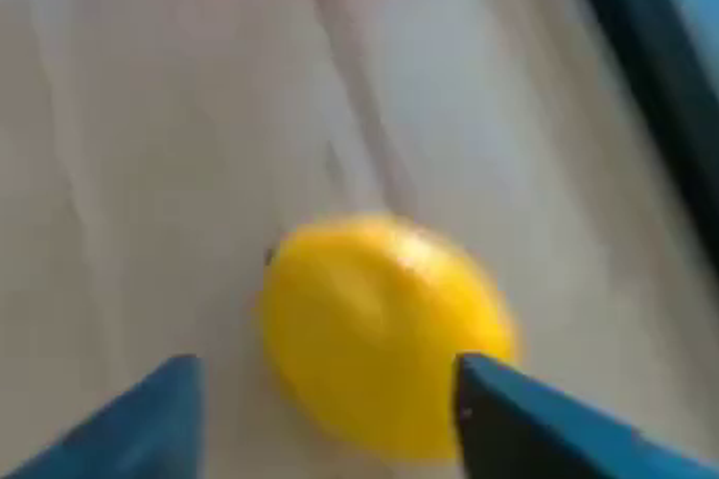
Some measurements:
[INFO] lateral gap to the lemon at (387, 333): 0.6 inches to the right
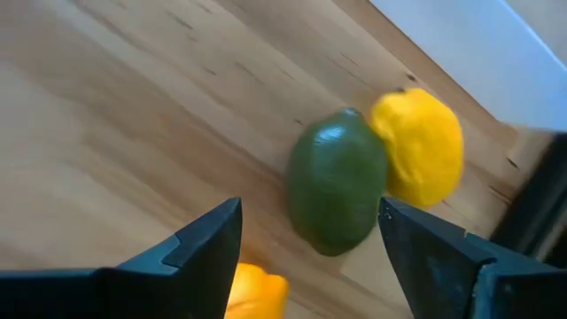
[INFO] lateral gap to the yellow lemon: 2.2 inches to the right
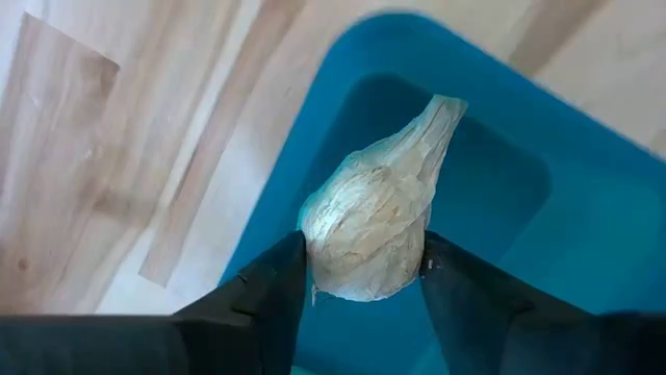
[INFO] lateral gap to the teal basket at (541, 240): 3.6 inches to the right
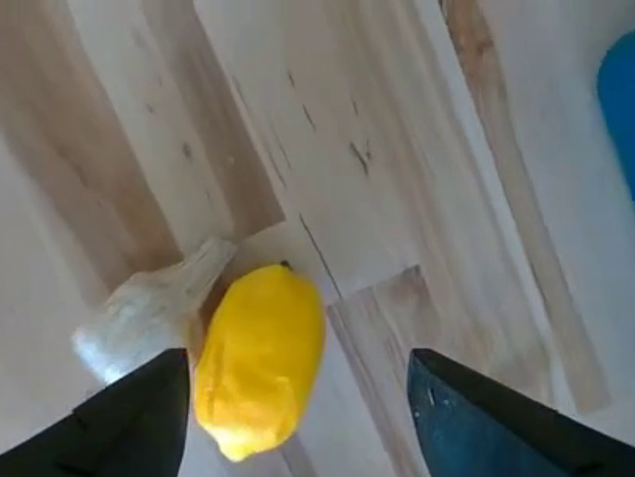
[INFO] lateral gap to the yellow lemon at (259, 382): 0.4 inches to the left
